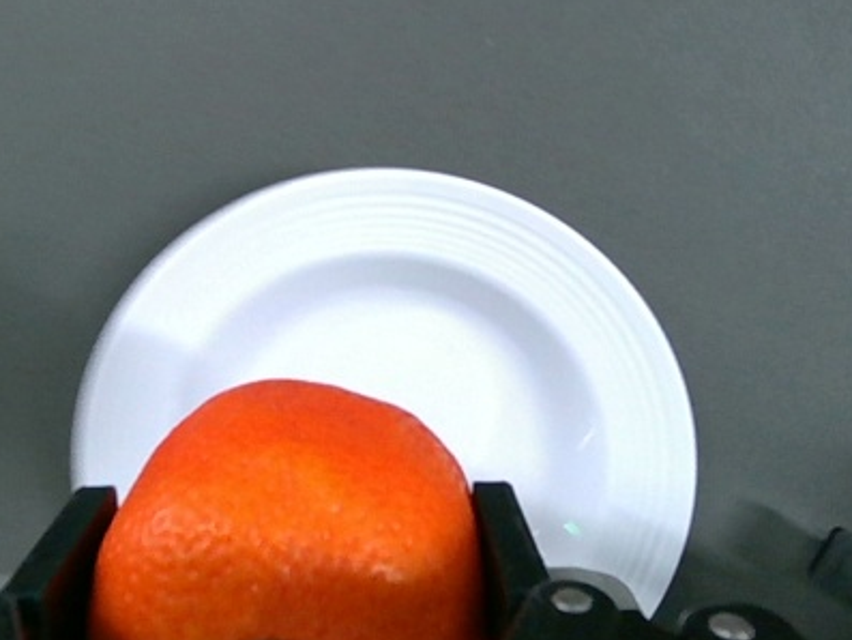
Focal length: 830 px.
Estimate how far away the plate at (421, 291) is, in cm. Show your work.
Actual size ≈ 20.4 cm
Edges: (123, 298), (692, 427)
Apparent size = √((692 - 123)² + (427 - 298)²) = 583 px
Depth = focal length × actual size / apparent size = 830 × 20.4 / 583 = 29.0 cm
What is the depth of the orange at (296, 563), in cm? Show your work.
Actual size ≈ 5.9 cm
Edges: (97, 563), (479, 563)
Apparent size = 479 - 97 = 382 px
Depth = focal length × actual size / apparent size = 830 × 5.9 / 382 = 12.8 cm
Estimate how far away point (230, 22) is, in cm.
30.9
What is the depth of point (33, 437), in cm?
33.1
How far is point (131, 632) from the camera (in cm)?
11.9
